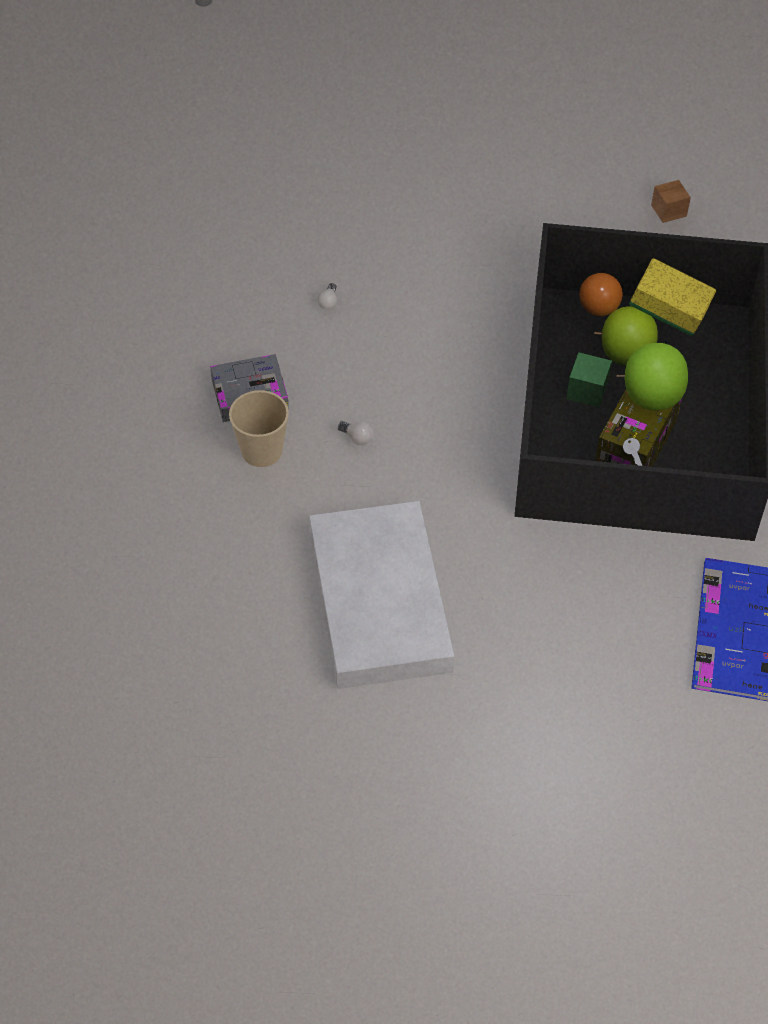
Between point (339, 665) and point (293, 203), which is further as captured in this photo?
point (293, 203)

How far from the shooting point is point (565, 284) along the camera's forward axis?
2.421 meters

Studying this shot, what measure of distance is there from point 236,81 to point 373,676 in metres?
1.083

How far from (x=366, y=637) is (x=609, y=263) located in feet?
2.187

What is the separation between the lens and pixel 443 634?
205.7cm

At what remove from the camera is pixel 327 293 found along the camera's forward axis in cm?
239.0

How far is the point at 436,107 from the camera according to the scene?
2.652m

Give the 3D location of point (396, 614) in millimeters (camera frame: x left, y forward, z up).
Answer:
(-15, 2073, -121)

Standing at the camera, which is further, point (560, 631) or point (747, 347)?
point (747, 347)

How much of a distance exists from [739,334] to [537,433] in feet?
1.089

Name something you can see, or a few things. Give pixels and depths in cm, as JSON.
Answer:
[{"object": "bulb", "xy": [357, 432], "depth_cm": 224.8}, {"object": "cup", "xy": [259, 426], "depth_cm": 226.3}]

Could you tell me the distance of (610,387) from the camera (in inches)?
91.60

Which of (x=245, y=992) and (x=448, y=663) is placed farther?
(x=448, y=663)

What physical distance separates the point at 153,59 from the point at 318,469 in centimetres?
84.0

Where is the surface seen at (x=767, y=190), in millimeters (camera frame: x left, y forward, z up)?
(-557, 2552, 467)

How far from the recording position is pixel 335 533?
84.31 inches

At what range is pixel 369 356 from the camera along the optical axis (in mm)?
2359

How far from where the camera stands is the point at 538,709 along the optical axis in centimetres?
204.3
